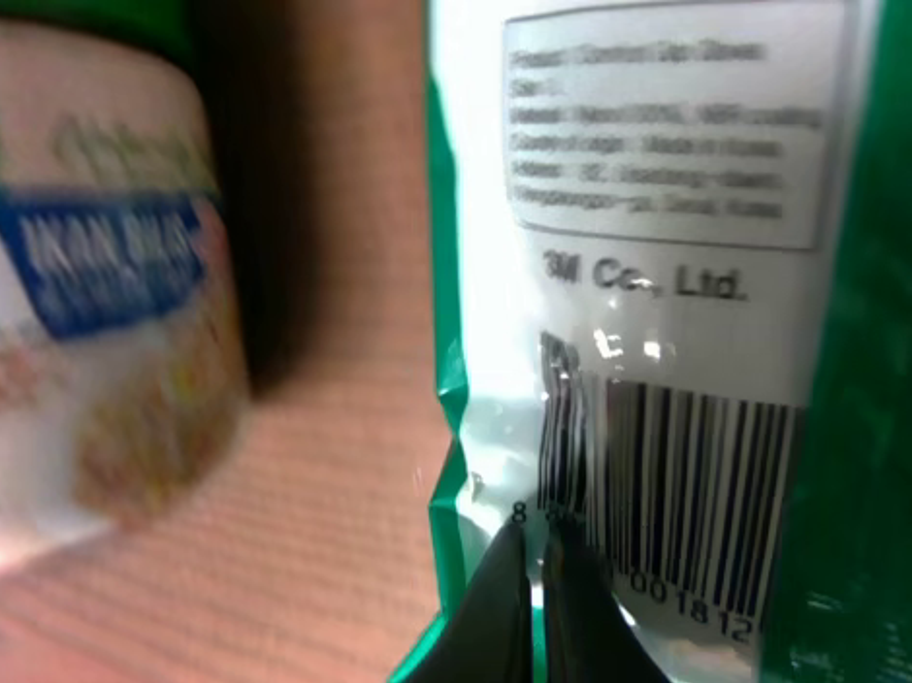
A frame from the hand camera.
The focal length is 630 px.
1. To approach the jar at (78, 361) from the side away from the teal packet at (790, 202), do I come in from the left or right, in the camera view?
left
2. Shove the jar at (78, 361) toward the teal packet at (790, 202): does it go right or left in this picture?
right
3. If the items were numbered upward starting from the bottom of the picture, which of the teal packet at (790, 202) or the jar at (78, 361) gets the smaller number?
the jar
